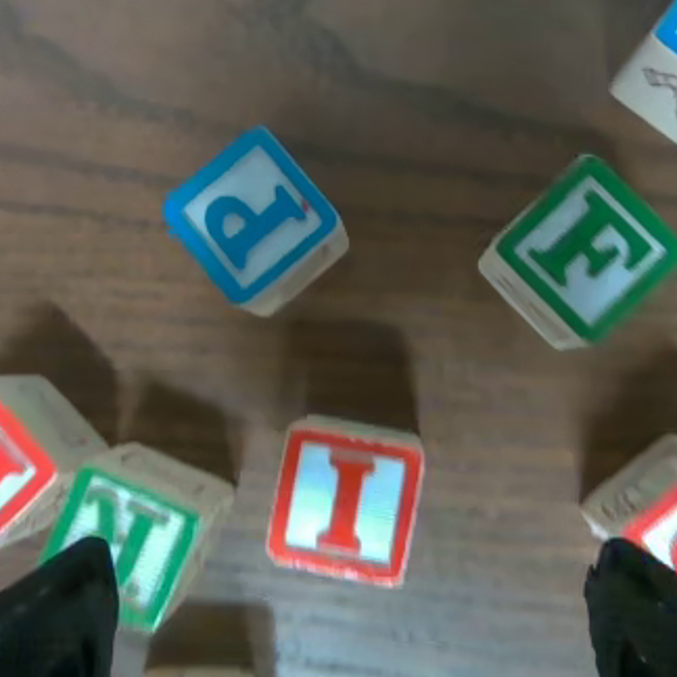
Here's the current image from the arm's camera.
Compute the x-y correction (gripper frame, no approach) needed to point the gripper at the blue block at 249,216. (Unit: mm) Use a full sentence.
The alignment correction needed for the blue block at 249,216 in the gripper's own frame is 20 millimeters left and 31 millimeters up.
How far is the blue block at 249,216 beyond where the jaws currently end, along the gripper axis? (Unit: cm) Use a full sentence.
Ignoring sideways offset, the blue block at 249,216 is ahead of the fingertips along the approach axis by 7.3 centimeters.
